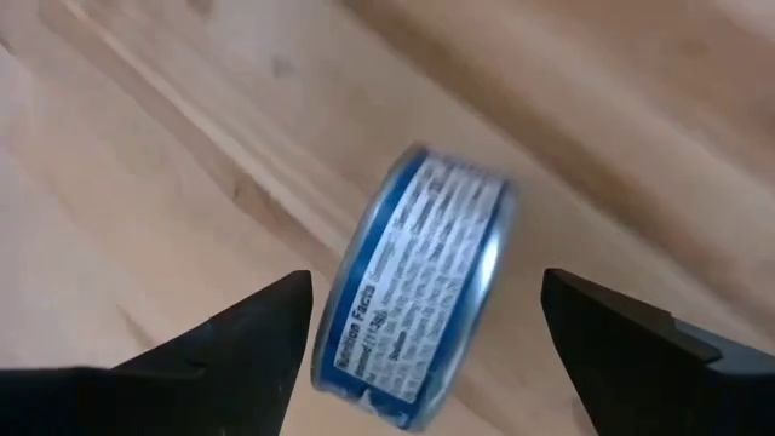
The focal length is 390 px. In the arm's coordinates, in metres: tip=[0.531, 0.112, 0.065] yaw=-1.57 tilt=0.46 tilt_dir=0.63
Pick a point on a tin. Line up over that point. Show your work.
Tin: at (417, 285)
Going straight down, the gripper lands at: (433, 285)
Gap right in the image ≈ -0.001 m
Gap up in the image ≈ 0.003 m
Image right, in the arm's axes = (cos(yaw), sin(yaw)) = (cos(-1.57), sin(-1.57)) = (0.001, -1.000)
Image up, in the arm's axes = (-sin(yaw), cos(yaw)) = (1.000, 0.001)
Move = gap right · image right + gap up · image up = -0.001 · (0.001, -1.000) + 0.003 · (1.000, 0.001) = (0.003, 0.001) m
Goal = tip + move = (0.531, 0.112) + (0.003, 0.001) = (0.534, 0.113) m
Distance to move = √(0.003² + 0.001²) = 0.003 m
Lined up before the move (within 0.02 m)? 0.003 < 0.02, so yes
